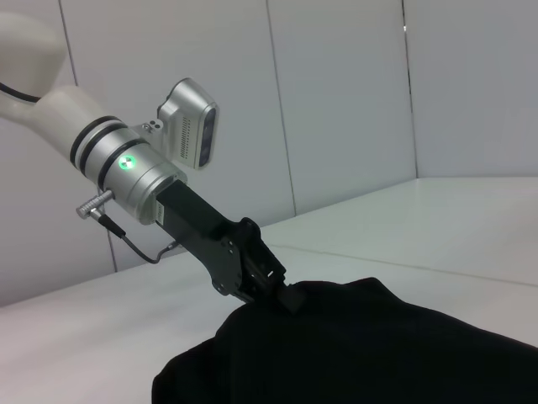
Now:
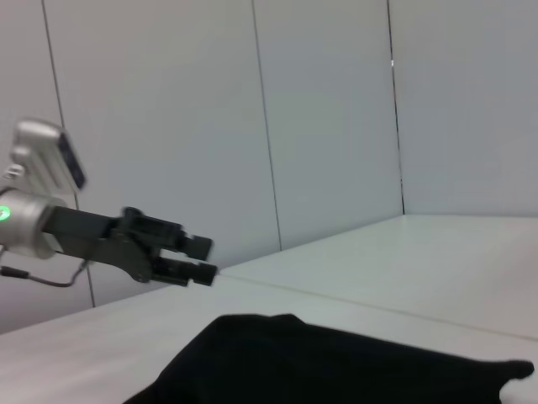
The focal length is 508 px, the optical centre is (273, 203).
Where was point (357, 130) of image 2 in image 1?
[370, 94]
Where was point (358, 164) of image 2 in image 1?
[371, 129]
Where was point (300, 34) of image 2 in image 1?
out of view
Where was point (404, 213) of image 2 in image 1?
[418, 176]
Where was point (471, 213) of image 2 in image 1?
[484, 175]
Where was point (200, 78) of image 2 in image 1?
[212, 44]
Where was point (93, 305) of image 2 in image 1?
[116, 269]
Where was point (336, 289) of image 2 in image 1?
[352, 249]
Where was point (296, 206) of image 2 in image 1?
[309, 172]
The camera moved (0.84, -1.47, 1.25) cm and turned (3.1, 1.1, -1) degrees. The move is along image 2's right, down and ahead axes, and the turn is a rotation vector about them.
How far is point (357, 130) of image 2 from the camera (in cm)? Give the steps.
Match in image 1: (370, 94)
Lens distortion: small
With the camera's turn undone = (370, 94) rotated by (-3.1, -1.1, 1) degrees = (361, 124)
Shift in y = 124 − 130 = -6 px, too small to triangulate
Estimated depth ≈ 118.9 cm
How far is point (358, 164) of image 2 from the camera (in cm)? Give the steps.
Match in image 1: (371, 129)
Lens distortion: small
With the camera's turn undone = (371, 129) rotated by (-3.1, -1.1, 1) degrees = (361, 159)
Shift in y = 159 − 164 = -5 px, too small to triangulate
Estimated depth ≈ 119.7 cm
